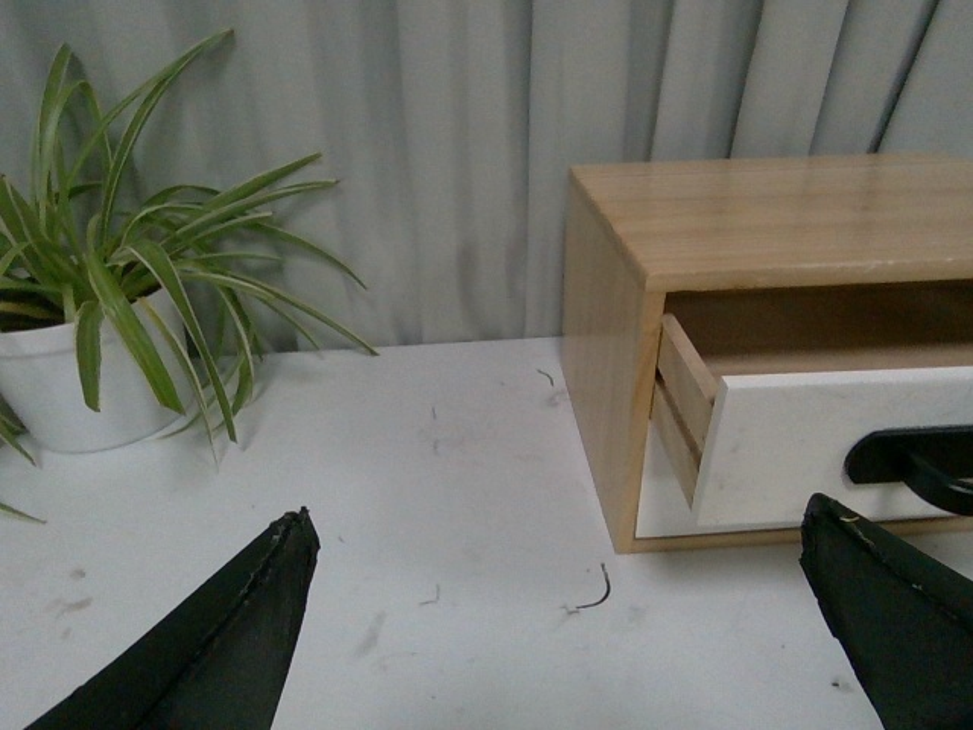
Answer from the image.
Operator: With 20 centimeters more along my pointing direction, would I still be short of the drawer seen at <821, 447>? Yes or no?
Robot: No.
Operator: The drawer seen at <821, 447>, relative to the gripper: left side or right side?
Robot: Right.
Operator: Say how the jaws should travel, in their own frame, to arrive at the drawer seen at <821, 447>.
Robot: Right 13.7 centimeters / down 8.9 centimeters / forward 13.3 centimeters.
